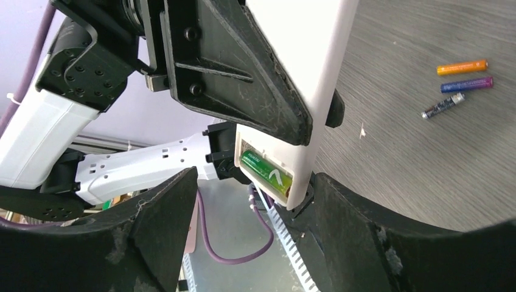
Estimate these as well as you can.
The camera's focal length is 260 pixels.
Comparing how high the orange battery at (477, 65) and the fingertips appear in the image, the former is higher.
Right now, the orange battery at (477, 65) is 27.2 centimetres from the gripper tips.
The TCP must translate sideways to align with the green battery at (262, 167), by 0.5 centimetres to the right.
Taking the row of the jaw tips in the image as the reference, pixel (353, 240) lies below it.
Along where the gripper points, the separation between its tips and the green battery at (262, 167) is 1.0 centimetres.
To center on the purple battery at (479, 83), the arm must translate right.
